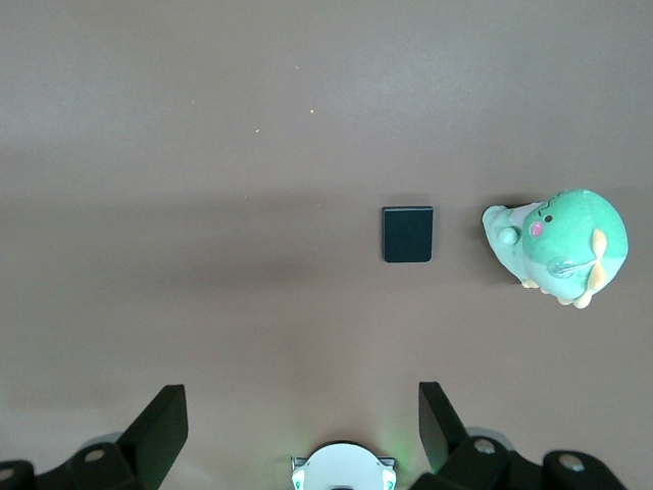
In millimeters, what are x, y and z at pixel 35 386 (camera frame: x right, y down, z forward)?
(-526, 250, 700)

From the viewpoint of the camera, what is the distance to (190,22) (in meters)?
0.53

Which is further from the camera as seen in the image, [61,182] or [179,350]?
[179,350]

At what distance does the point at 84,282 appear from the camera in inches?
25.13

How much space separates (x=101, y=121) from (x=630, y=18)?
725mm

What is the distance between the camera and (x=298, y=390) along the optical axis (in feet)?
2.23

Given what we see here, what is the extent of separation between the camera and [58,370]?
689 millimetres

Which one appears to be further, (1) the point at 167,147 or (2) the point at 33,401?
(2) the point at 33,401

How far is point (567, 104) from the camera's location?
53.3 centimetres

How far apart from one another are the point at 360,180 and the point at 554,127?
277 millimetres

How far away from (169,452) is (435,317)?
21.57 inches

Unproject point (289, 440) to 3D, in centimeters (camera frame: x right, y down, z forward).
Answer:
(-7.1, 35.0, 70.9)

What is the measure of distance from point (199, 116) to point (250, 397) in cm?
46.8

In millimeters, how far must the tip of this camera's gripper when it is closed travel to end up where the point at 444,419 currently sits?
64

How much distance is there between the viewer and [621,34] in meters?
0.51

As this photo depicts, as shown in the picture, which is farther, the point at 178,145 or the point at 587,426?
the point at 587,426

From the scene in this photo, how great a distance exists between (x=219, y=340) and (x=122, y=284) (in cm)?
18.1

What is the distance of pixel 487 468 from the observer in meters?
0.10

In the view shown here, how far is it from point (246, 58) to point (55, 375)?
62.9 cm

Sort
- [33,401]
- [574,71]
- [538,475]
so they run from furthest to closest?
[33,401], [574,71], [538,475]

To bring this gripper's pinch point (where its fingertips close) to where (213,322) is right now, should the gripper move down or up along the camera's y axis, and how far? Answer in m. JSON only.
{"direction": "down", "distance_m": 0.064}

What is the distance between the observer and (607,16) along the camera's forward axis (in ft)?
1.65

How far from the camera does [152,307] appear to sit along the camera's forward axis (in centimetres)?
64.6

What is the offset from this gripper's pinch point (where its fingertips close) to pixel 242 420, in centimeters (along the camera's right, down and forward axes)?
(-14.4, 25.0, 53.7)

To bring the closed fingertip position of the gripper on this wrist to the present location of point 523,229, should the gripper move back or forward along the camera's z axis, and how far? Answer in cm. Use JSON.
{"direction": "forward", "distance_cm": 30.1}

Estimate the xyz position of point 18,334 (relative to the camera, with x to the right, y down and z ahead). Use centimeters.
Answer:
(-53.2, 15.1, 67.1)

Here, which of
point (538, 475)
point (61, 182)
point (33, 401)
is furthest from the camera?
point (33, 401)
